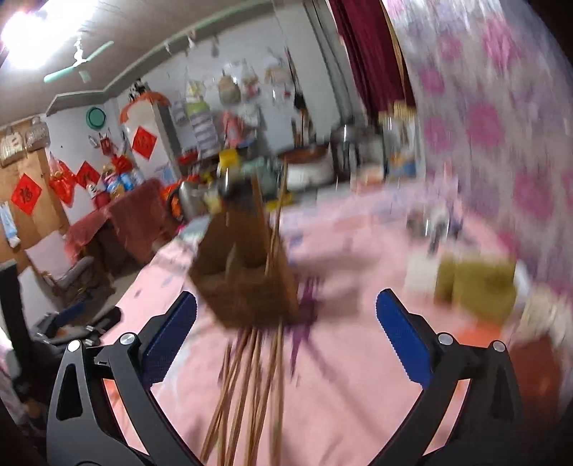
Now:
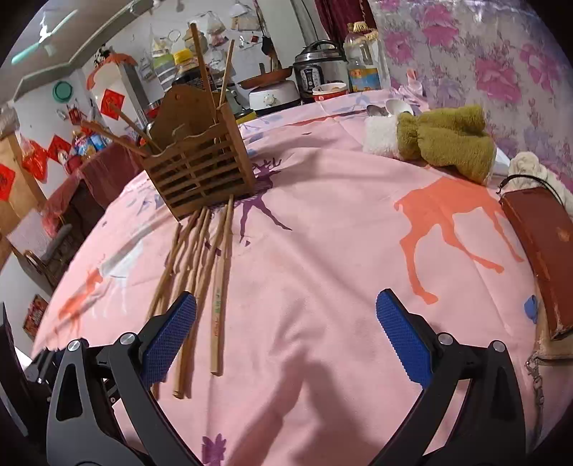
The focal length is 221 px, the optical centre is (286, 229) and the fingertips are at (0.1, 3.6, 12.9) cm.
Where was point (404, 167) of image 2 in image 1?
[438, 310]
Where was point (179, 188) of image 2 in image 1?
[229, 307]
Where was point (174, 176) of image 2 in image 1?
[225, 298]
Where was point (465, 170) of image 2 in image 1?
[489, 316]
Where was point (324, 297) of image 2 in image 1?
[358, 438]
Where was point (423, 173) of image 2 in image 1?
[452, 320]
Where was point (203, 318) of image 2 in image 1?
[263, 439]
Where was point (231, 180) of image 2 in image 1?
[280, 310]
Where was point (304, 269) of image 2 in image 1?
[345, 412]
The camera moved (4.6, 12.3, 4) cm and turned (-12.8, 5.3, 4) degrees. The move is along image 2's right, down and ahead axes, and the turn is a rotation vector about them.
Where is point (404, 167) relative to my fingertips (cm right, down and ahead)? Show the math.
In image 1: (438, 310)
Lens distortion: too large to triangulate
Depth ≈ 23.6 cm
Right of the camera ≈ 14.4 cm
Down from the camera ≈ -7.7 cm
Offset = (right, down, depth) − fingertips = (14.4, -7.7, 23.6) − (0.1, 3.6, 12.9) = (14.3, -11.3, 10.7) cm
Between the fingers? no
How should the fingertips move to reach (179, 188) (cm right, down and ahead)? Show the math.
In image 1: (229, 307)
Lens distortion: too large to triangulate
Depth ≈ 29.7 cm
Right of the camera ≈ -16.0 cm
Down from the camera ≈ -6.2 cm
Offset = (right, down, depth) − fingertips = (-16.0, -6.2, 29.7) − (0.1, 3.6, 12.9) = (-16.1, -9.8, 16.8) cm
Between the fingers? no
